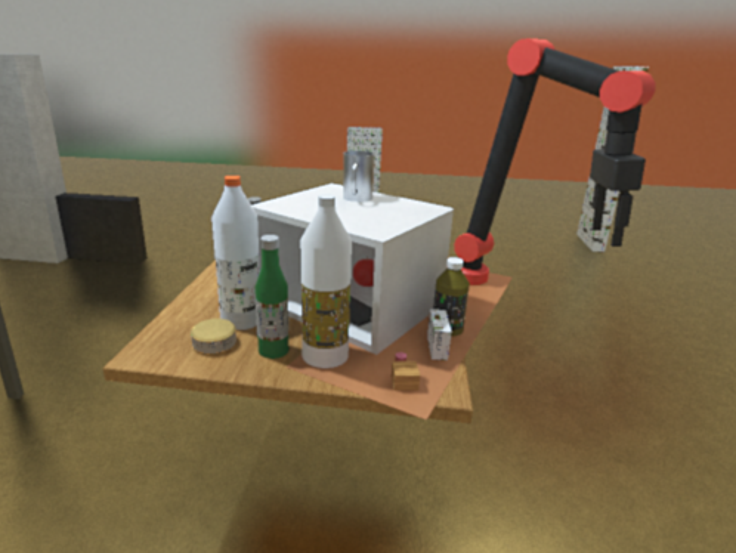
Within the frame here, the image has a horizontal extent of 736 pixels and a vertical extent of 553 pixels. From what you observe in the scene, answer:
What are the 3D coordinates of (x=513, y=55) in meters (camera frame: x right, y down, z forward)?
(0.301, -0.459, 1.015)

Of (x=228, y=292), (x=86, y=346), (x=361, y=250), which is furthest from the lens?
(x=86, y=346)

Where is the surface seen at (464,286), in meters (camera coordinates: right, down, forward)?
(0.190, 0.019, 0.981)

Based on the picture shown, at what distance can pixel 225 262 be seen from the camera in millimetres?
938

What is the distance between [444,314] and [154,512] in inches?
37.77

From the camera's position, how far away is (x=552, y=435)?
165.3 cm

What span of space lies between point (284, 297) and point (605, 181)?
2.142 feet

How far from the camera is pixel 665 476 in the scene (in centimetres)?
152.1

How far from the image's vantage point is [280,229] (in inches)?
43.03

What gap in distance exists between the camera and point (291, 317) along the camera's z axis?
41.53 inches

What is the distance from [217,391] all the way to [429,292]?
483 millimetres

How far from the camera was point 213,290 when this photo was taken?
3.807ft

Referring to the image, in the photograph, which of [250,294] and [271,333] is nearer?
[271,333]

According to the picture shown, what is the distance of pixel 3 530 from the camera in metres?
1.20

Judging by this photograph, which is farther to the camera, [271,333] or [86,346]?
[86,346]

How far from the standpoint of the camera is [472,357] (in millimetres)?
2054

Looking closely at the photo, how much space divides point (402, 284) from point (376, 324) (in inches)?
3.83
